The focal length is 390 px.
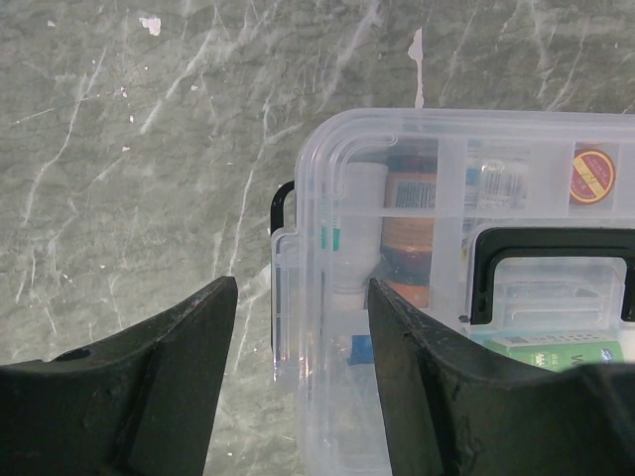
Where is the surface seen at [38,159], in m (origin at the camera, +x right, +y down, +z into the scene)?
(-0.188, -0.055, 0.259)

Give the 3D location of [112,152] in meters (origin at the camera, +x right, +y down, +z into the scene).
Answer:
(-0.139, -0.060, 0.262)

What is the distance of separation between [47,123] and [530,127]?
28.5cm

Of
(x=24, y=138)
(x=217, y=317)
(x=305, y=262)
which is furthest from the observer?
(x=24, y=138)

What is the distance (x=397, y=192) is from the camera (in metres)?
0.150

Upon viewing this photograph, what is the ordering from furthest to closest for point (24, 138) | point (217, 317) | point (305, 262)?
point (24, 138) → point (305, 262) → point (217, 317)

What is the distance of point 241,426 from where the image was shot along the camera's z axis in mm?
300

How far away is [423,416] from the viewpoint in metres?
0.075

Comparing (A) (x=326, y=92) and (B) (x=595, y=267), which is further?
(A) (x=326, y=92)

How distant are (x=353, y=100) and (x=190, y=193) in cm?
13.1

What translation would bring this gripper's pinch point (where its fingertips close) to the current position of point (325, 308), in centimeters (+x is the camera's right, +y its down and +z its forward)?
(0.2, 0.9, 0.7)

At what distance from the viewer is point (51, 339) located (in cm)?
27.8

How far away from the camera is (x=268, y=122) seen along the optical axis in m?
0.268

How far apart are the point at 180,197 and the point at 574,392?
26.6cm

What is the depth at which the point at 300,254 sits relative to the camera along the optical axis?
157 mm

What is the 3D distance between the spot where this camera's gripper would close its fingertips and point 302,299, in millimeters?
13

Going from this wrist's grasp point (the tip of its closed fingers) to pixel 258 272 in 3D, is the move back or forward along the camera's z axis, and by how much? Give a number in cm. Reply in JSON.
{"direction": "forward", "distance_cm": 13.4}

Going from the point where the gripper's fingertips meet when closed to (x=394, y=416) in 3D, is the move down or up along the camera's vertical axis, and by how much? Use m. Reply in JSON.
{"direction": "down", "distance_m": 0.028}

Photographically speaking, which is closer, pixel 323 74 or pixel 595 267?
pixel 595 267

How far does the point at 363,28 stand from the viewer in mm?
263

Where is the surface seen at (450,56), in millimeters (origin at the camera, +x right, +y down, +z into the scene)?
(94, -130, 271)

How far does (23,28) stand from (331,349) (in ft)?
0.915

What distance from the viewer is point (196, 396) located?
0.336 feet

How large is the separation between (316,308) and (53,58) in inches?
9.62

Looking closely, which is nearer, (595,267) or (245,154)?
(595,267)

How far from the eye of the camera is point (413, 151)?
0.147 meters
